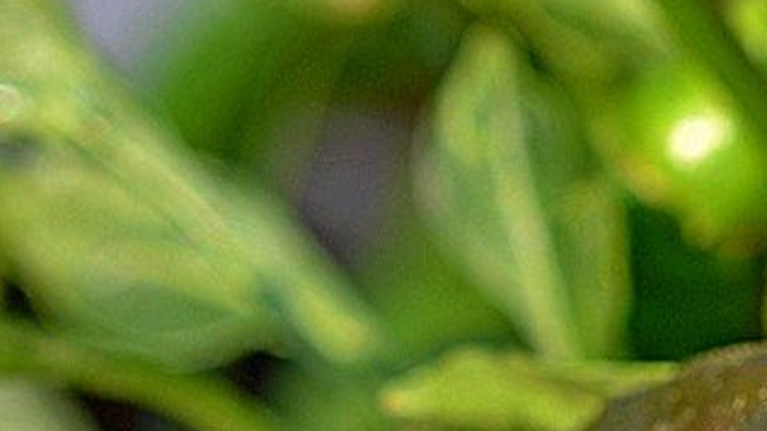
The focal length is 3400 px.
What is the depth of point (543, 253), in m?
0.27
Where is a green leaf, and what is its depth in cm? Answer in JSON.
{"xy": [526, 202], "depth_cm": 27.0}
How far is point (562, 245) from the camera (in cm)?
26.7
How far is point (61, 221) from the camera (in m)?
0.30
